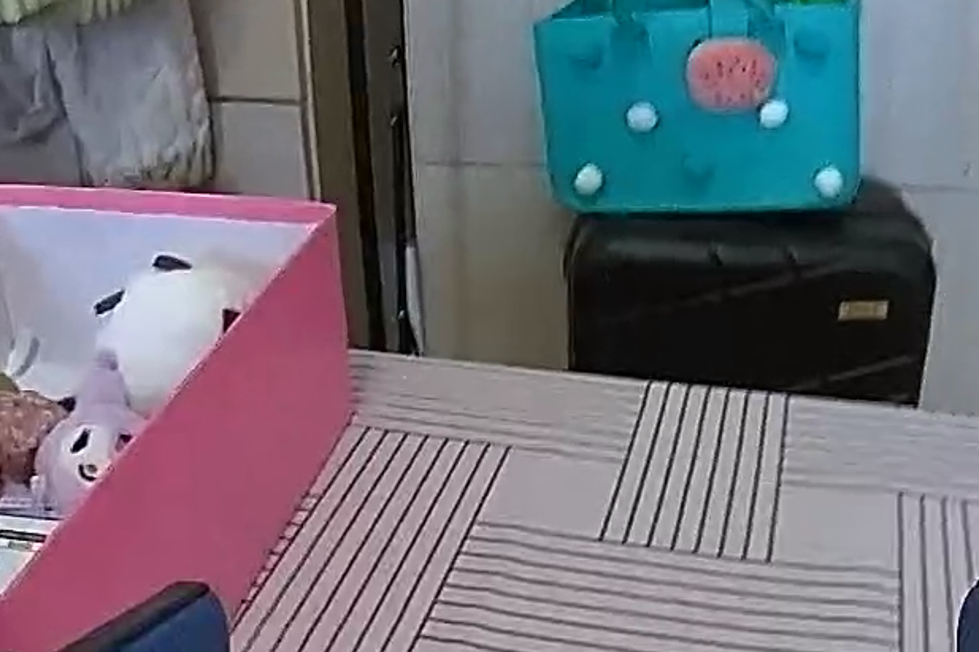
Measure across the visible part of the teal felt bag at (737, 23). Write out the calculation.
Real size ≈ 29.5 cm
Edge pixels: (537, 23), (859, 23)
Size in the image = 859 - 537 = 322 px
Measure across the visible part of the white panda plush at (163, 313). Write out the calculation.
Real size ≈ 6.1 cm
Edge pixels: (117, 368), (205, 265)
Size in the image = √((205 - 117)² + (368 - 265)²) = 135 px
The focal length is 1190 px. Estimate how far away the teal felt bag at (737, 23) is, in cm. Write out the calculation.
Depth = focal length × real size / size in the image = 1190 × 29.5 / 322 = 109.0 cm
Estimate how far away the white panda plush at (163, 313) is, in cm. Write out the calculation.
Depth = focal length × real size / size in the image = 1190 × 6.1 / 135 = 53.8 cm
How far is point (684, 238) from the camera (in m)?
1.124
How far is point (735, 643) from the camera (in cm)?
44.3
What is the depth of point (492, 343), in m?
1.440
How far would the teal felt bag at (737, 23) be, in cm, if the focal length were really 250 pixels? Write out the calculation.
Depth = focal length × real size / size in the image = 250 × 29.5 / 322 = 22.9 cm
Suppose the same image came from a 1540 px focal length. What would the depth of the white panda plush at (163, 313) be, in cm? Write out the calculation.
Depth = focal length × real size / size in the image = 1540 × 6.1 / 135 = 69.6 cm
